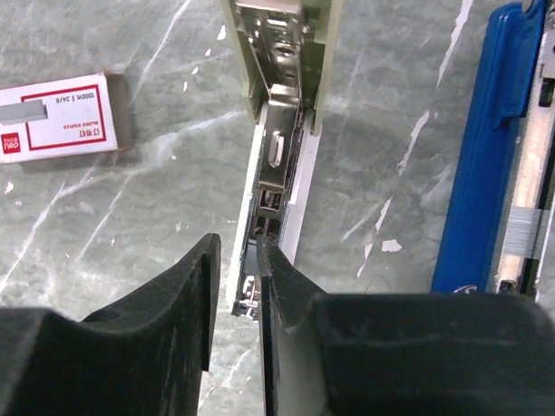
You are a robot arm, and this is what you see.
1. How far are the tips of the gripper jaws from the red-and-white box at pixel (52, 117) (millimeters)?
Estimated at 116 millimeters.
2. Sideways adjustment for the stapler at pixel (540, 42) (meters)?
0.109 meters right to line up with the stapler at pixel (540, 42).
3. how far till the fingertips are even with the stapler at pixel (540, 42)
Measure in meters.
I'd say 0.051 meters.
